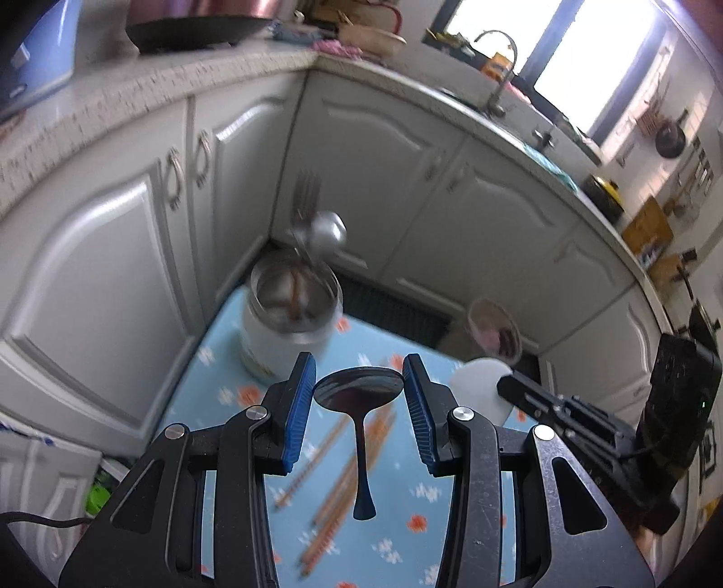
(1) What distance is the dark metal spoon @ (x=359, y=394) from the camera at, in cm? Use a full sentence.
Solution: Seen from the camera, the dark metal spoon @ (x=359, y=394) lies at a depth of 11.0 centimeters.
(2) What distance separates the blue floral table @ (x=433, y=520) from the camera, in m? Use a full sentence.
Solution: From the lens, the blue floral table @ (x=433, y=520) is about 0.260 meters away.
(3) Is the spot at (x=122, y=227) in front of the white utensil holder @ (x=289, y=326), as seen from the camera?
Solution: nope
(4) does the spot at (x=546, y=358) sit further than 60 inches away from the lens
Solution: nope
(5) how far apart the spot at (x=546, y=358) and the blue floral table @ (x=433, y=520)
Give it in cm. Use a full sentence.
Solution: The vector from the spot at (x=546, y=358) to the blue floral table @ (x=433, y=520) has a length of 120.8 centimeters.
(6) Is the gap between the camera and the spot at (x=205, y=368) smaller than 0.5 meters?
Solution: yep
